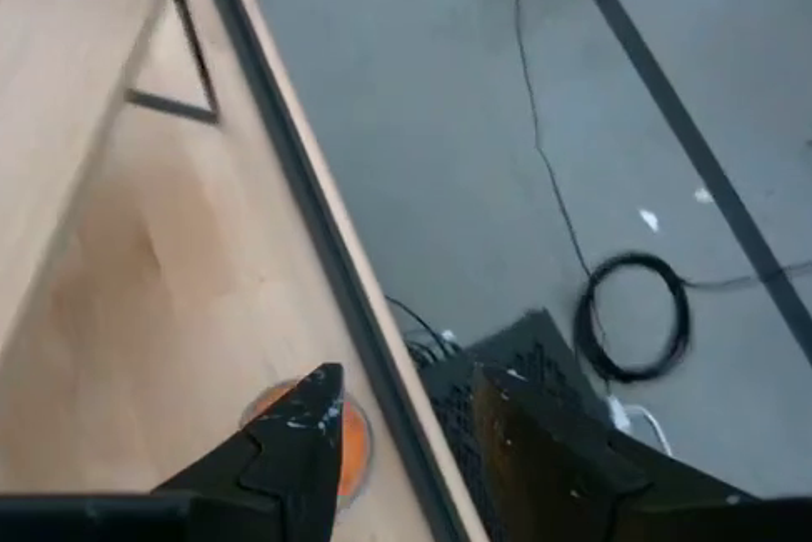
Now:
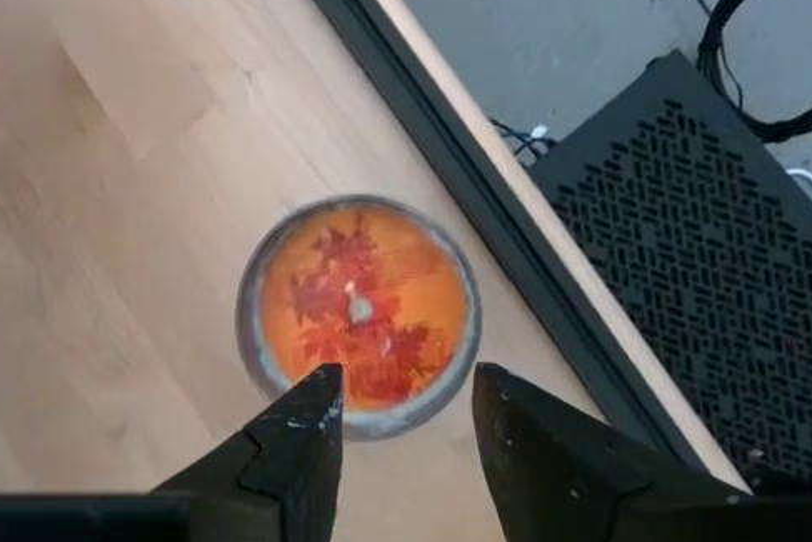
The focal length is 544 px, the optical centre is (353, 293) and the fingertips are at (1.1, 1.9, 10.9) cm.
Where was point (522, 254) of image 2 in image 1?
[409, 438]
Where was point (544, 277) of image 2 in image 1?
[419, 456]
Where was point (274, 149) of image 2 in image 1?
[268, 331]
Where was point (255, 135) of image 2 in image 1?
[258, 319]
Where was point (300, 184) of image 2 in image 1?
[279, 357]
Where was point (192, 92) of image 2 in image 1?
[224, 279]
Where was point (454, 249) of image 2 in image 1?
[367, 423]
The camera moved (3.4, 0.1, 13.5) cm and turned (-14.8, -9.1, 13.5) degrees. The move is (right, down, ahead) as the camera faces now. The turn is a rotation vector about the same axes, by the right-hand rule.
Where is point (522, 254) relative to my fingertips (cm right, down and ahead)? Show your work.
In image 1: (409, 438)
Lens distortion: small, but the shift is too small to rely on once the turn is undone
Depth by eye ≈ 23.2 cm
Right of the camera = (x − centre x) × depth / focal length = (522 − 353) × 23.2 / 544 = 7.2 cm
Down from the camera = (y − centre y) × depth / focal length = (254 − 293) × 23.2 / 544 = -1.7 cm
Offset = (right, down, depth) − fingertips = (7.2, -1.7, 23.2) − (1.1, 1.9, 10.9) = (6.1, -3.6, 12.3) cm
Between the fingers? no
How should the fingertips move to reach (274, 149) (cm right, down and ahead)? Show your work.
In image 1: (268, 331)
Lens distortion: small
Without the rotation = (268, 331) rotated by (14.8, 9.1, -13.5) degrees = (349, 199)
Shift in x = 349 − 274 = 75 px
Pixels from centre = 349 − 353 = -4 px
Depth = (focal length × move right − pixels from centre × move ahead) / shift = (544 × 3.4 − (-4) × 13.5) / 75 = (1849.6 − (-54)) / 75 = 1903.6 / 75 = 25.4 cm
Right of the camera = (x − centre x) × depth / focal length = (274 − 353) × 25.4 / 544 = -3.7 cm
Down from the camera = (y − centre y) × depth / focal length = (149 − 293) × 25.4 / 544 = -6.7 cm
Offset = (right, down, depth) − fingertips = (-3.7, -6.7, 25.4) − (1.1, 1.9, 10.9) = (-4.8, -8.6, 14.5) cm
Between the fingers? no
